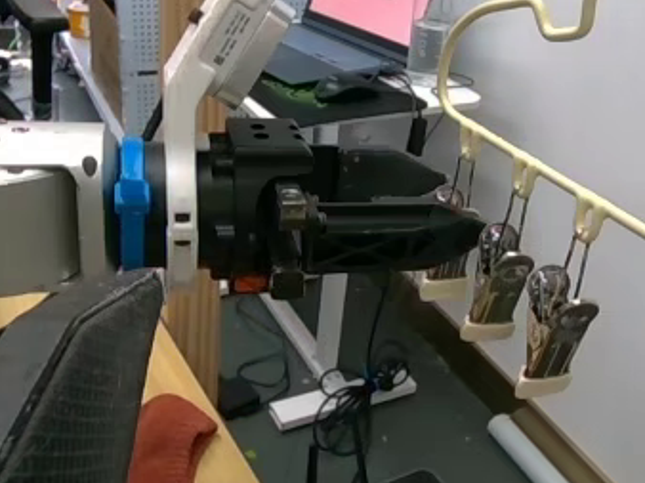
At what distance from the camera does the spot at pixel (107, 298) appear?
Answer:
The spot at pixel (107, 298) sits about 9.2 centimeters away.
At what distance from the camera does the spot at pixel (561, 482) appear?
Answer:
The spot at pixel (561, 482) sits about 125.8 centimeters away.
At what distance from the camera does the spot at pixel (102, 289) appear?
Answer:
The spot at pixel (102, 289) sits about 9.5 centimeters away.
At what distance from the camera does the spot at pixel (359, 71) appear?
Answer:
The spot at pixel (359, 71) sits about 124.7 centimeters away.
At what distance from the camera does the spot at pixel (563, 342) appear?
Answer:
The spot at pixel (563, 342) sits about 27.8 centimeters away.
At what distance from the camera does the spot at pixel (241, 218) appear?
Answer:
The spot at pixel (241, 218) sits about 28.9 centimeters away.
